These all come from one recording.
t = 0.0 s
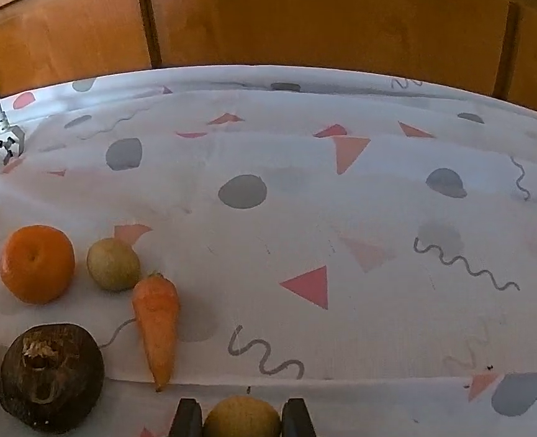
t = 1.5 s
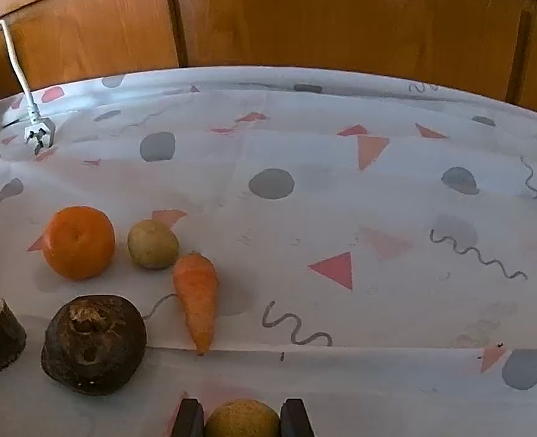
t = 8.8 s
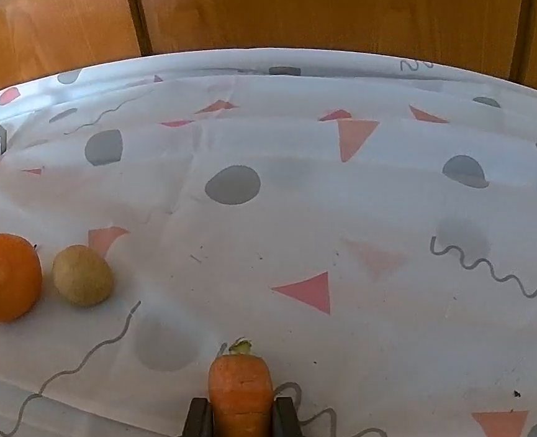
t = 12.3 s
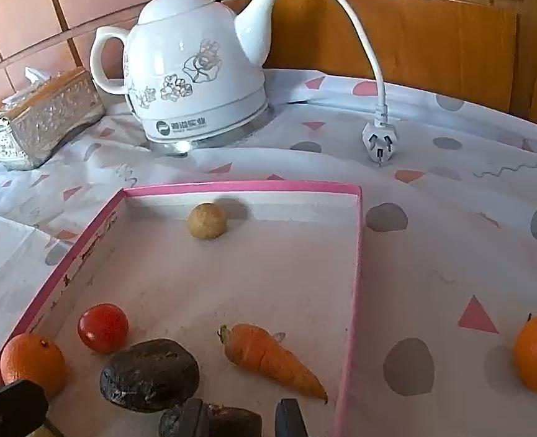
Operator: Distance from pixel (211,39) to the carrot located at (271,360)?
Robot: The distance of the carrot located at (271,360) from pixel (211,39) is about 30.5 cm.
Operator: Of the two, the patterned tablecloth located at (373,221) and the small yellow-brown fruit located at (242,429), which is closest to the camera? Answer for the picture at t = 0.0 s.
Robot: In the comparison between the patterned tablecloth located at (373,221) and the small yellow-brown fruit located at (242,429), the closer to the camera is the small yellow-brown fruit.
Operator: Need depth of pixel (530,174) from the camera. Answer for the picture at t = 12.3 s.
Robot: In camera coordinates, pixel (530,174) has a depth of 29.7 cm.
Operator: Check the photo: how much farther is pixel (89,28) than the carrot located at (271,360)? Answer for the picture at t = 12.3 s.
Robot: The range offset of pixel (89,28) beyond the carrot located at (271,360) is 44.1 cm.
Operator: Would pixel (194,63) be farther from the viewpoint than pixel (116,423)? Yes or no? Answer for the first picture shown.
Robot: yes
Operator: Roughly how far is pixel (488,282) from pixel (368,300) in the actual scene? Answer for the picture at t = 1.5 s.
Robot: The estimated distance from pixel (368,300) to pixel (488,282) is 7.8 cm.
